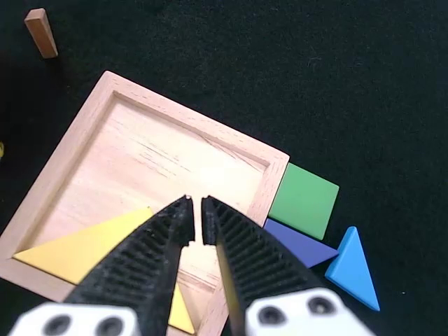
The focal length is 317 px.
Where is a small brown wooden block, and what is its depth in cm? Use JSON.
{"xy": [40, 31], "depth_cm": 17.1}
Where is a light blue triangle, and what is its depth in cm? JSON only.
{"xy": [353, 269], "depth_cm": 18.1}
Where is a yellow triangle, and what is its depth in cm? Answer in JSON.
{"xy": [105, 241], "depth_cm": 16.5}
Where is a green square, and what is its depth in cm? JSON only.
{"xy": [305, 199], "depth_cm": 18.7}
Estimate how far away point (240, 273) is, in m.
0.090
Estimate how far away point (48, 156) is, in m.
0.176
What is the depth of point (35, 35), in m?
0.172
